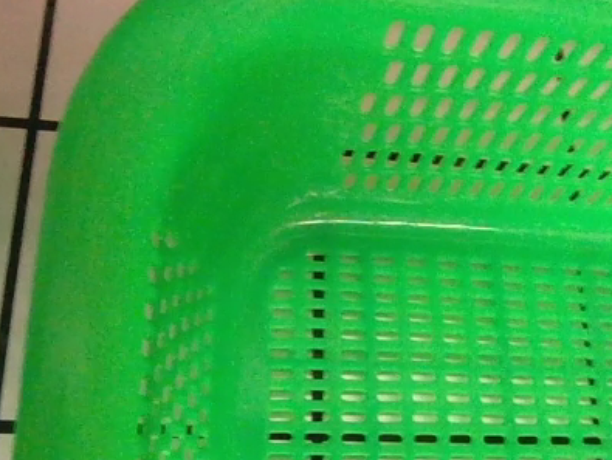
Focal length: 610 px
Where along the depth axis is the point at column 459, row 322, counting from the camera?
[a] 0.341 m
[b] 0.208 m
[b] 0.208 m
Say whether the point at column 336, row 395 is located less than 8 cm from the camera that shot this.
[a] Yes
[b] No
[b] No
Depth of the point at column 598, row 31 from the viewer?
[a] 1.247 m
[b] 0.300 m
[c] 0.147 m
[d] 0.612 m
[c] 0.147 m
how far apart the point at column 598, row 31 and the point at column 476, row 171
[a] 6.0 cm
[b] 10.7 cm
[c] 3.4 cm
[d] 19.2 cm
[a] 6.0 cm
